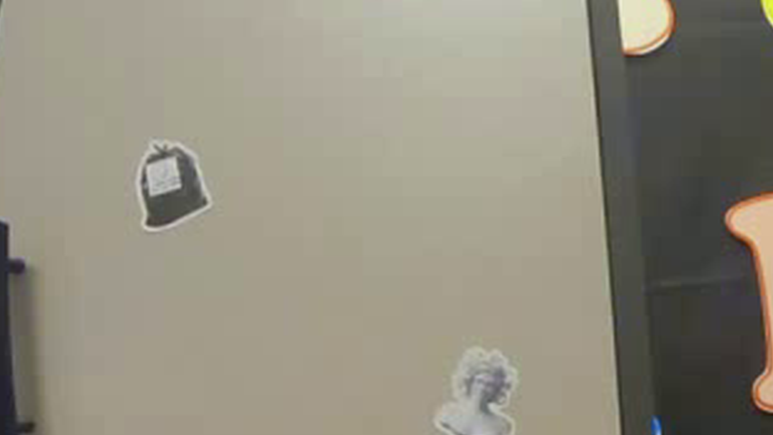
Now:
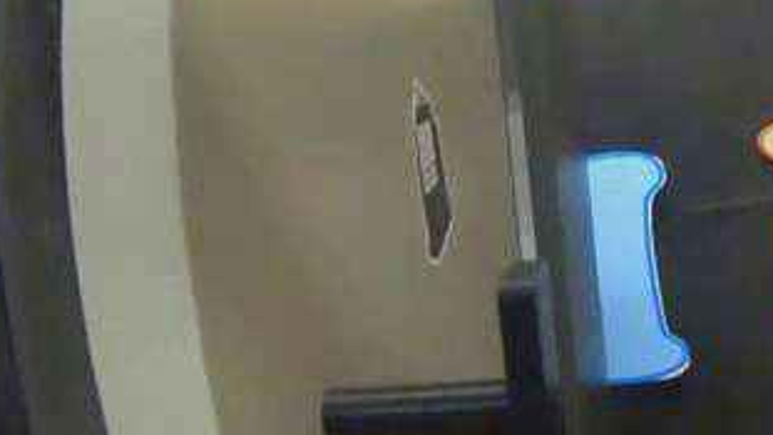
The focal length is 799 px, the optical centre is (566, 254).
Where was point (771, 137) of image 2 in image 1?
[738, 217]
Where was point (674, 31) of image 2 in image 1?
[646, 111]
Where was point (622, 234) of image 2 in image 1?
hidden
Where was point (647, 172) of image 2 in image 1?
hidden
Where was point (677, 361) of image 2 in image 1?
hidden
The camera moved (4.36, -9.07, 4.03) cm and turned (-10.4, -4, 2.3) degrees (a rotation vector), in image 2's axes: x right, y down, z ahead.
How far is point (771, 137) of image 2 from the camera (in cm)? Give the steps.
In image 1: (738, 217)
Lens distortion: too large to triangulate
Depth by eye ≈ 95.2 cm
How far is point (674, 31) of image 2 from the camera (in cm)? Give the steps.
In image 1: (646, 111)
Lens distortion: too large to triangulate
Depth by eye ≈ 95.6 cm
